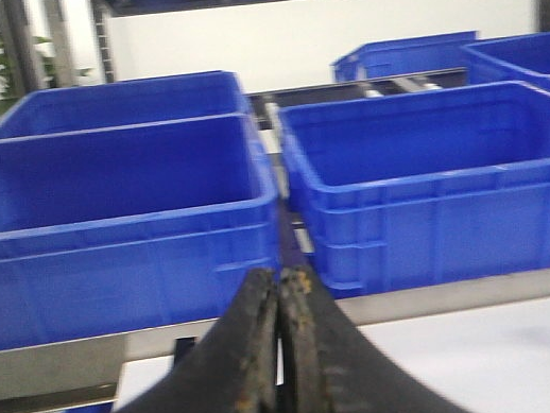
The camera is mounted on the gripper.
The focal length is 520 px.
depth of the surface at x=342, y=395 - 7 cm
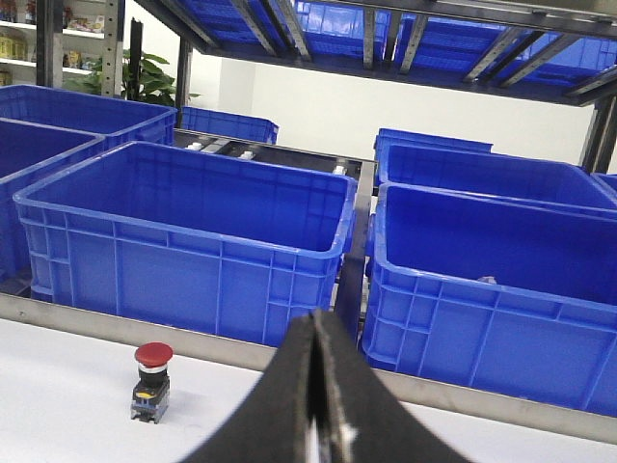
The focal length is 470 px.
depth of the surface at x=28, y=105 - 125 cm
